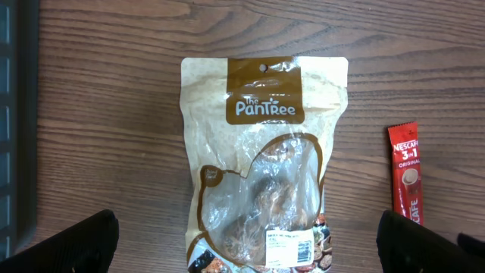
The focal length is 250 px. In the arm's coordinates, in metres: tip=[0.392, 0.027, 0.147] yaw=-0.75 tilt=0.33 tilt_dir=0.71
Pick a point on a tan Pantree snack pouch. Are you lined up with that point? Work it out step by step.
Tan Pantree snack pouch: pixel (261, 167)
Spot straight below the gripper: (237, 155)
Error right in the image: about 0.021 m
Error up in the image: about -0.011 m
Image right, in the arm's axes = (cos(yaw), sin(yaw)) = (cos(-0.75), sin(-0.75)) = (0.732, -0.682)
Image up, in the arm's axes = (-sin(yaw), cos(yaw)) = (0.682, 0.732)
Move = error right * image right + error up * image up = 0.021 * (0.732, -0.682) + (-0.011) * (0.682, 0.732) = (0.008, -0.022) m
Goal = tip + move = (0.392, 0.027) + (0.008, -0.022) = (0.400, 0.005) m
Length of the move = sqrt(0.008^2 + (-0.022)^2) = 0.023 m
Lined up (within 0.02 m)? 0.023 >= 0.02, so no
